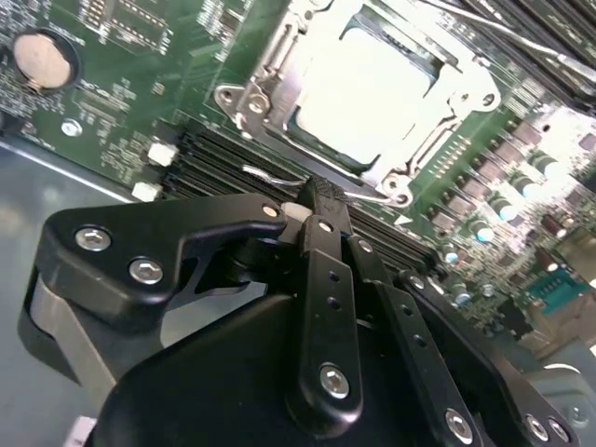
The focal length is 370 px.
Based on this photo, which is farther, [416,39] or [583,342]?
[583,342]

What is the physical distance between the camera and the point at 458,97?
0.147 m

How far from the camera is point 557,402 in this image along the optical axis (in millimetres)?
169

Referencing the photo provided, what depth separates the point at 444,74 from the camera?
142 mm

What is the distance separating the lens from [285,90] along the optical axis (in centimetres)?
14.5

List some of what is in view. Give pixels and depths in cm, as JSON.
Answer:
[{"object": "silver-grey square cpu", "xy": [372, 85], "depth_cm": 14.3}]

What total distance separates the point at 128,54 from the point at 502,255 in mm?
203

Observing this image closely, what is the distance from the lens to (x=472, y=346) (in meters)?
0.097

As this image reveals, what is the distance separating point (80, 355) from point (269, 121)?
0.366 feet

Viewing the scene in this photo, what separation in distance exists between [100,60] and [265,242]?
0.104m

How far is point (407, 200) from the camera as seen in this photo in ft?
0.586

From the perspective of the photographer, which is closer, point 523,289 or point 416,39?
point 416,39

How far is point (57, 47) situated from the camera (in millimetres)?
136

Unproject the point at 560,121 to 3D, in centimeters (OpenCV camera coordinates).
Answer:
(11.4, -4.4, 15.8)

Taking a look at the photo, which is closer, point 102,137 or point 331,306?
point 331,306

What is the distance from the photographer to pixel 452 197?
0.173m

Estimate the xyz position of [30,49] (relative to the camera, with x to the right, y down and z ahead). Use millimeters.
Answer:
(-99, -64, 136)

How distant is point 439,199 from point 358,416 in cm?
13.9
